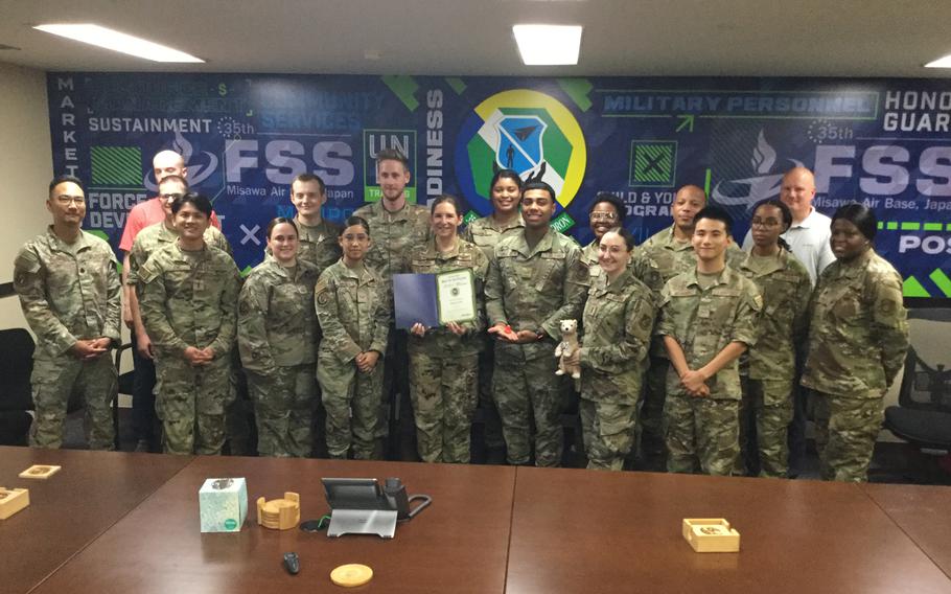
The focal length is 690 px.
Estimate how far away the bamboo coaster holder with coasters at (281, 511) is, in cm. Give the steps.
Edge pixels: (256, 511), (300, 511)
True span across the view: about 13.0 cm
Span in the image = 300 - 256 = 44 px
Distance = focal length * true span / span in the image = 690 * 13.0 / 44 = 203.9 cm
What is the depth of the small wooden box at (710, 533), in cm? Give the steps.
Edge pixels: (682, 535), (740, 535)
True span across the view: about 16.1 cm
Span in the image = 740 - 682 = 58 px
Distance = focal length * true span / span in the image = 690 * 16.1 / 58 = 191.5 cm
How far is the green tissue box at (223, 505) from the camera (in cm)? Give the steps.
Edge pixels: (223, 477), (223, 532)
True span across the view: about 15.9 cm
Span in the image = 532 - 477 = 55 px
Distance = focal length * true span / span in the image = 690 * 15.9 / 55 = 199.5 cm
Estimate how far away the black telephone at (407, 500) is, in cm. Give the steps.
Edge pixels: (388, 477), (410, 518)
True span across the view: about 13.9 cm
Span in the image = sqrt((410 - 388)^2 + (518 - 477)^2) = 47 px
Distance = focal length * true span / span in the image = 690 * 13.9 / 47 = 204.1 cm
